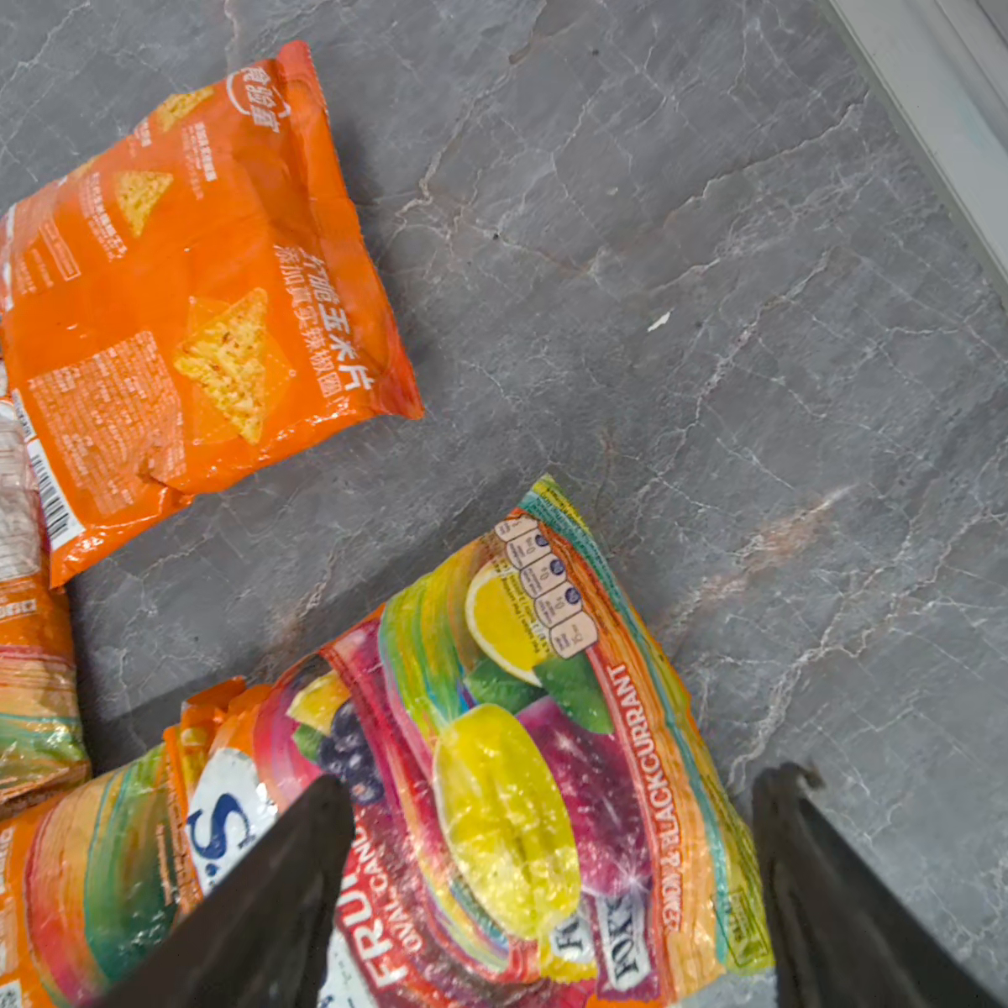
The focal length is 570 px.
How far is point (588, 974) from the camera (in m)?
0.141
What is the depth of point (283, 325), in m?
0.165
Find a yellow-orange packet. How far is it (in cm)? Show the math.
Location: (202, 341)
Opposite edges: (12, 387), (359, 230)
Span in pixels = sqrt((359 - 12)^2 + (387 - 230)^2) = 381 px
Physical span ≈ 11.8 cm
Depth = focal length * physical span / span in pixels = 570 * 11.8 / 381 = 17.7 cm
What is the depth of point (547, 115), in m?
0.200
